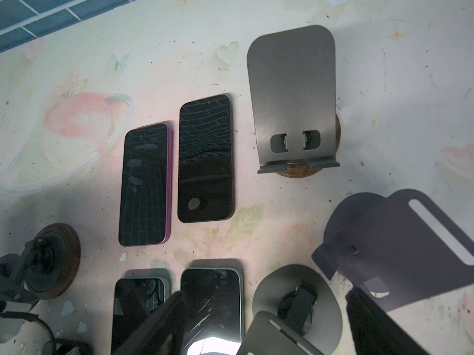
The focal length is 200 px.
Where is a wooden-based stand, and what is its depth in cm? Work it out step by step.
Position in the image: (292, 101)
Edge pixels: (252, 106), (335, 98)
Span in the image = √((335 − 252)² + (106 − 98)²) = 83 px
True span ≈ 6.8 cm
Depth = focal length × true span ÷ span in the image = 200 × 6.8 ÷ 83 = 16.4 cm
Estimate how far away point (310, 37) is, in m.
0.151
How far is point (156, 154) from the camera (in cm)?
26.5
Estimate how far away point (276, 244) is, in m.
0.214
